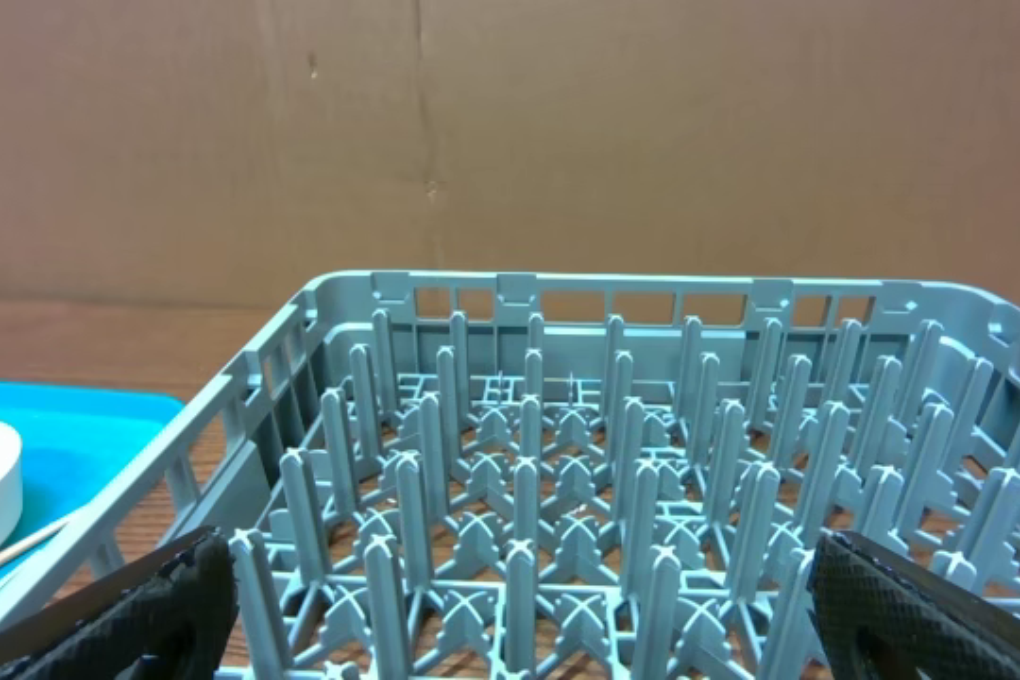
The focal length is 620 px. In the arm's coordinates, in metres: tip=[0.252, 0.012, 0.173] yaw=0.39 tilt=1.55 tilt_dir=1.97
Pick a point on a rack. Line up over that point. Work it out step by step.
Rack: pixel (643, 493)
Where the gripper would land: below the image
Gap right in the image ~ 0.052 m
Gap up in the image ~ 0.143 m
Image right, in the arm's axes = (cos(yaw), sin(yaw)) = (cos(0.39), sin(0.39)) = (0.925, 0.380)
Image up, in the arm's axes = (-sin(yaw), cos(yaw)) = (-0.380, 0.925)
Move = gap right * image right + gap up * image up = 0.052 * (0.925, 0.380) + 0.143 * (-0.380, 0.925) = (-0.006, 0.152) m
New position = tip + move = (0.252, 0.012) + (-0.006, 0.152) = (0.246, 0.164) m
Length of the move = sqrt((-0.006)**2 + 0.152**2) = 0.152 m
Lined up to begin with (within 0.02 m)? 0.152 >= 0.02, so no
